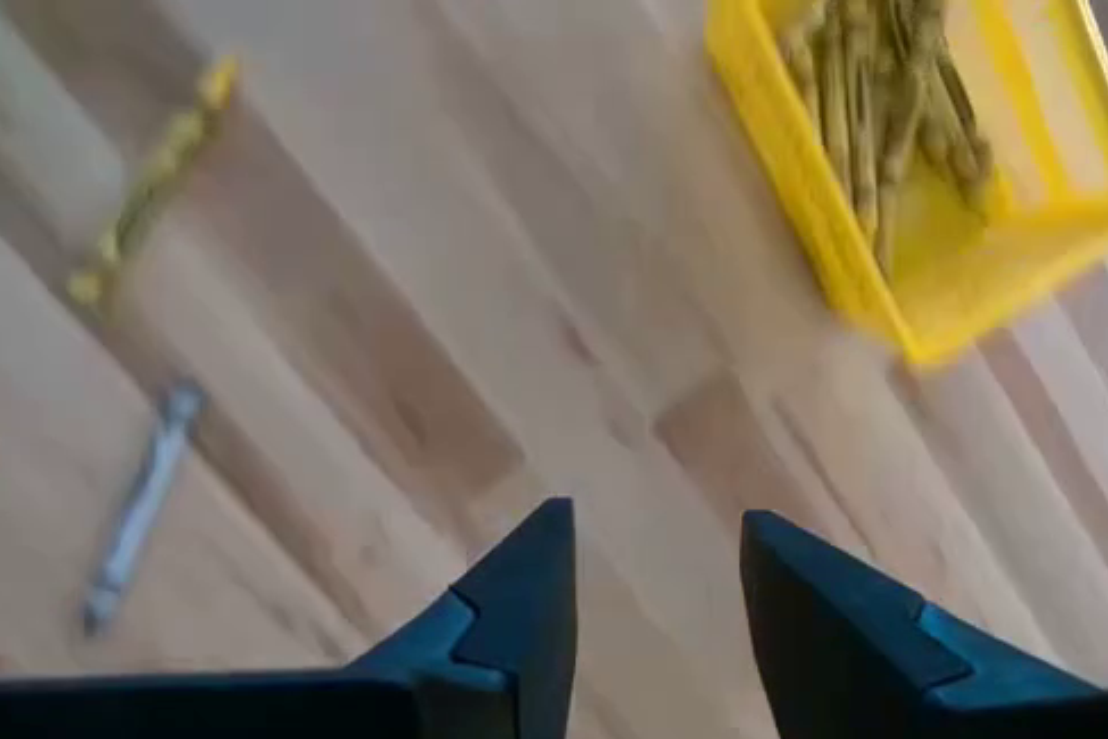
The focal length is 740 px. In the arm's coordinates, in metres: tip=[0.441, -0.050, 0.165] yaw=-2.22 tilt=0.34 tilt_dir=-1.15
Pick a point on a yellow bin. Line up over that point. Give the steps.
Yellow bin: at (986, 262)
Spot straight below the gripper: (561, 429)
Gap right in the picture ≈ 0.162 m
Gap up in the picture ≈ 0.065 m
Picture right, in the arm's axes = (cos(yaw), sin(yaw)) = (cos(-2.22), sin(-2.22)) = (-0.605, -0.797)
Picture up, in the arm's axes = (-sin(yaw), cos(yaw)) = (0.797, -0.605)
Move = gap right × picture right + gap up × picture up = 0.162 × (-0.605, -0.797) + 0.065 × (0.797, -0.605) = (-0.046, -0.168) m
Target = tip + move = (0.441, -0.050) + (-0.046, -0.168) = (0.395, -0.218) m
Distance to move = √((-0.046)² + (-0.168)²) = 0.174 m
Lined up to begin with (within 0.02 m)? 0.174 ≥ 0.02, so no
